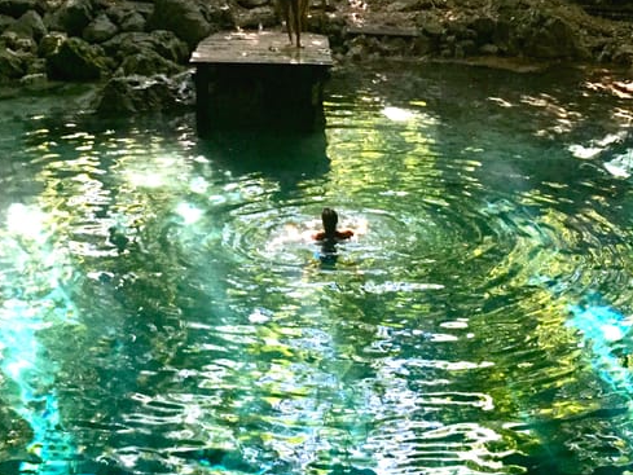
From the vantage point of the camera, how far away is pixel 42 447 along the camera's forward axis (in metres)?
5.01

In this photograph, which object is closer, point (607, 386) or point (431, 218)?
point (607, 386)

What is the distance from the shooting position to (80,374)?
5782 millimetres

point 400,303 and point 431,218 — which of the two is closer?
point 400,303

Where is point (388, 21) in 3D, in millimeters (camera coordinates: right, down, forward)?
(1647, -4913, 18635)

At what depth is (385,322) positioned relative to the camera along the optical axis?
21.4 feet

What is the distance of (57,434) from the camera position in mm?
5140

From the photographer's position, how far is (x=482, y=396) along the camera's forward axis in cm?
558

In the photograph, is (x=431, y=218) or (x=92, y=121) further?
(x=92, y=121)

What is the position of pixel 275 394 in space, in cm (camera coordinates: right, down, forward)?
(-28, 104, 559)

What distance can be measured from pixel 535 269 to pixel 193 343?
314 cm

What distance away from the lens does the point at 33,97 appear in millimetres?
13671

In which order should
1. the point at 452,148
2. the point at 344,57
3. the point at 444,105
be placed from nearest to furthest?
the point at 452,148
the point at 444,105
the point at 344,57

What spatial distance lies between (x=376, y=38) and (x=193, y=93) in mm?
5769

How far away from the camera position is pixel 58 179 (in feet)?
32.0

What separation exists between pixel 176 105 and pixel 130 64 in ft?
6.36

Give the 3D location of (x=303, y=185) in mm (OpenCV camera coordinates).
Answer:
(-152, -610, 9701)

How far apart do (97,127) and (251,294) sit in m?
6.12

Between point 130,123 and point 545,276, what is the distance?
7.24m

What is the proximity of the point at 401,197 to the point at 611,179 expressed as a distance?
8.82 feet

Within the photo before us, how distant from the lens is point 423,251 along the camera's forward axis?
25.6 feet

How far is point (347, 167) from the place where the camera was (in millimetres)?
10425

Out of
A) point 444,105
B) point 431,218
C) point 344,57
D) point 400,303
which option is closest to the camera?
point 400,303
